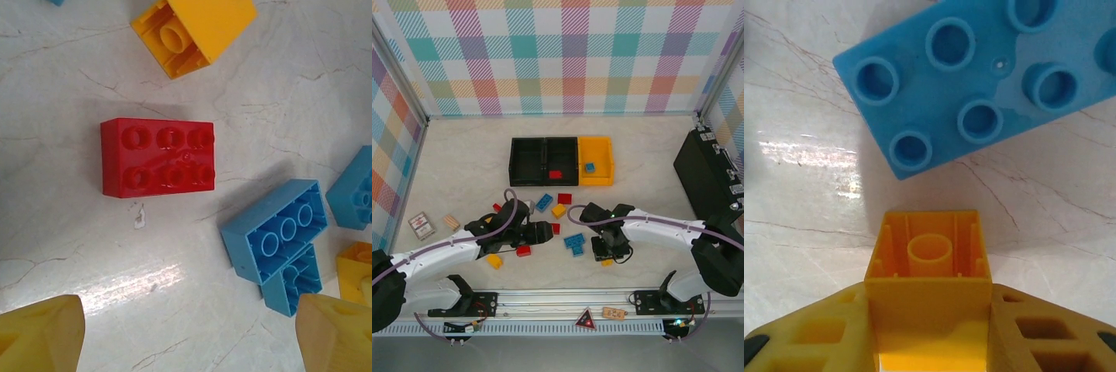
Depth comparison between the red brick at pixel (158, 157) and pixel (174, 280): which is farther? pixel (174, 280)
Depth comparison between pixel (351, 56) and pixel (252, 62): which is farther? pixel (351, 56)
Depth comparison between pixel (341, 31) and pixel (33, 295): which is farther? pixel (341, 31)
